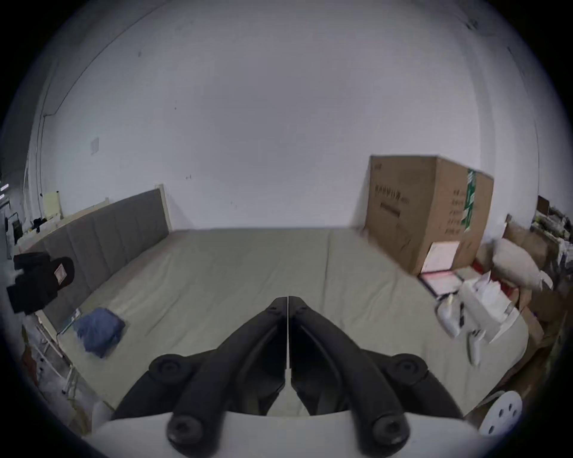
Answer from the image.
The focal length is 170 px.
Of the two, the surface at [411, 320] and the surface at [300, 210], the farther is the surface at [300, 210].
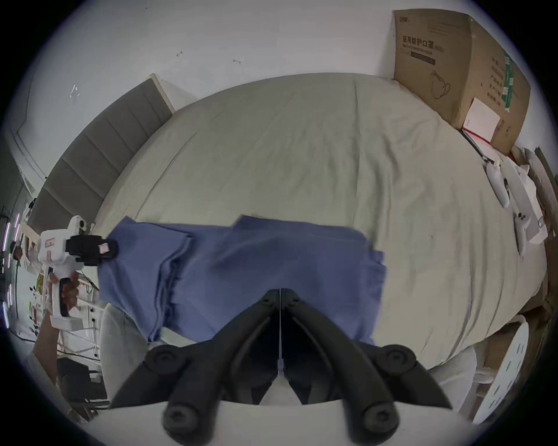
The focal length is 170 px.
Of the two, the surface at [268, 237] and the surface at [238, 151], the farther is the surface at [238, 151].
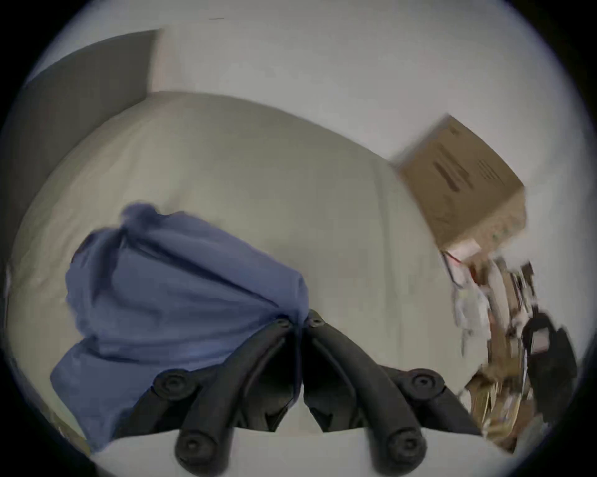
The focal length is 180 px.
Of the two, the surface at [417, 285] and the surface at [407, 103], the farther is the surface at [407, 103].
